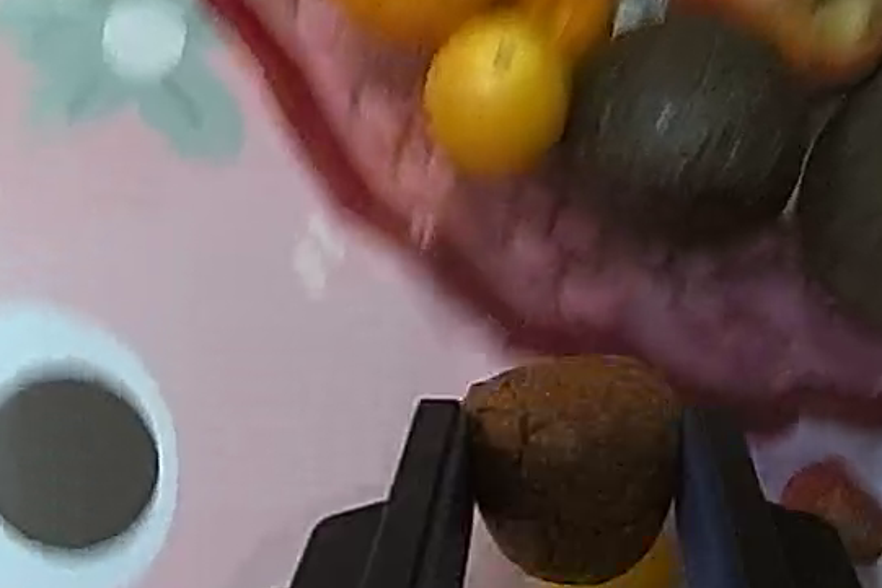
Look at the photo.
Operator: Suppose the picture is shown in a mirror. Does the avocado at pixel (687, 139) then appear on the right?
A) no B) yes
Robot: A
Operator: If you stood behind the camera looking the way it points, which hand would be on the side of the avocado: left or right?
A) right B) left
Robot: A
